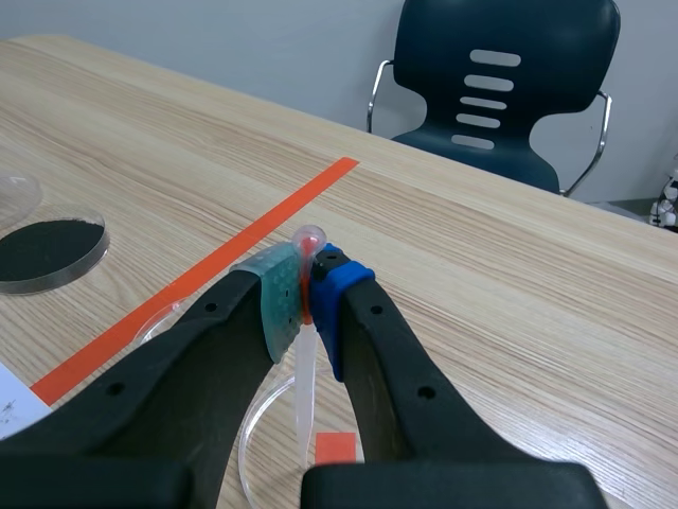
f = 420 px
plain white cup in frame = N.
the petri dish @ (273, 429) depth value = 0.219 m.
